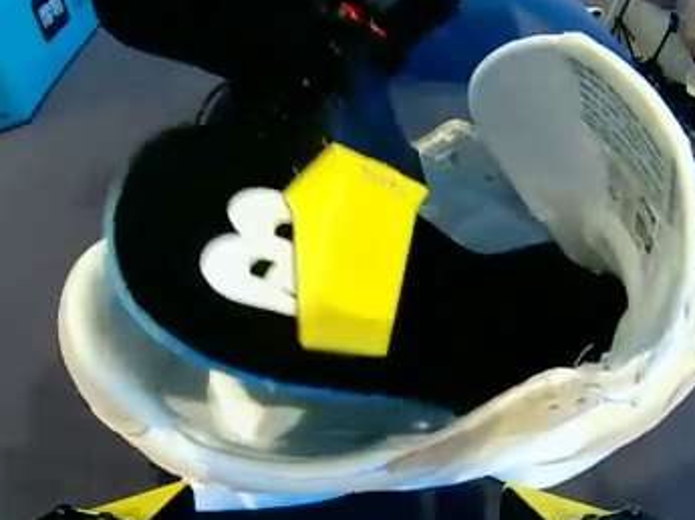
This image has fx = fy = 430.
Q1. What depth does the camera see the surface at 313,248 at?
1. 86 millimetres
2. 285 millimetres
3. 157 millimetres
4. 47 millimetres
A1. 1

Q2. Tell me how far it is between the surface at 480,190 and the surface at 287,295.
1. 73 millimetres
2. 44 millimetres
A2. 1

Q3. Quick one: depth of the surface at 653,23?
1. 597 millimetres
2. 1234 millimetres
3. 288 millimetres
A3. 2

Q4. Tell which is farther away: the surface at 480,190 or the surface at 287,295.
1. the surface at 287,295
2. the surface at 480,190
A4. 2

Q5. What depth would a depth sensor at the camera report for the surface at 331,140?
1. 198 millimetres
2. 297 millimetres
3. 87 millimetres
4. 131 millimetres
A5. 3

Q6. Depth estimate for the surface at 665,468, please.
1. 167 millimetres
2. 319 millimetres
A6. 1

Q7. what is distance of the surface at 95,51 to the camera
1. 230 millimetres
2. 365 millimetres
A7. 2

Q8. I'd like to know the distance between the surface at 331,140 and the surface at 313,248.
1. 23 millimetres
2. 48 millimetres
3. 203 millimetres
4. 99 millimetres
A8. 1

